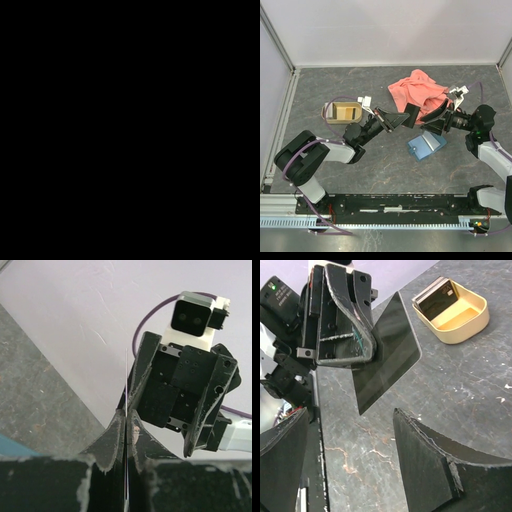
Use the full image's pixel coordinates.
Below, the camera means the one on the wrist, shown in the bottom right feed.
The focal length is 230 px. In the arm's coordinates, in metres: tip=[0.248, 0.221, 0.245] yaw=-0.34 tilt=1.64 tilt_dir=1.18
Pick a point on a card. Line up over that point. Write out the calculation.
Card: pixel (389, 360)
Where the gripper would land: (446, 507)
Offset right in the image ≈ 0.034 m (as if seen from straight overhead; perspective puts the point's pixel left of the landing spot)
Offset up in the image ≈ 0.027 m
Image right, in the arm's axes = (cos(yaw), sin(yaw)) = (cos(-0.34), sin(-0.34)) = (0.943, -0.333)
Image up, in the arm's axes = (-sin(yaw), cos(yaw)) = (0.333, 0.943)
Move = offset right × image right + offset up × image up = 0.034 × (0.943, -0.333) + 0.027 × (0.333, 0.943) = (0.041, 0.014) m
Goal = tip + move = (0.248, 0.221) + (0.041, 0.014) = (0.289, 0.235) m
Length of the move = √(0.041² + 0.014²) = 0.043 m
Lined up before the move (within 0.02 m)? 0.043 ≥ 0.02, so no
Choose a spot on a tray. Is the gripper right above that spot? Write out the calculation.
Tray: pixel (468, 326)
Where the gripper would land: (446, 507)
Offset right in the image ≈ 0.131 m
Offset up in the image ≈ 0.281 m
Image right, in the arm's axes = (cos(yaw), sin(yaw)) = (cos(-0.34), sin(-0.34)) = (0.943, -0.333)
Image up, in the arm's axes = (-sin(yaw), cos(yaw)) = (0.333, 0.943)
Move = offset right × image right + offset up × image up = 0.131 × (0.943, -0.333) + 0.281 × (0.333, 0.943) = (0.217, 0.221) m
Goal = tip + move = (0.248, 0.221) + (0.217, 0.221) = (0.465, 0.442) m
Length of the move = √(0.217² + 0.221²) = 0.310 m
Lined up (within 0.02 m)? 0.310 ≥ 0.02, so no
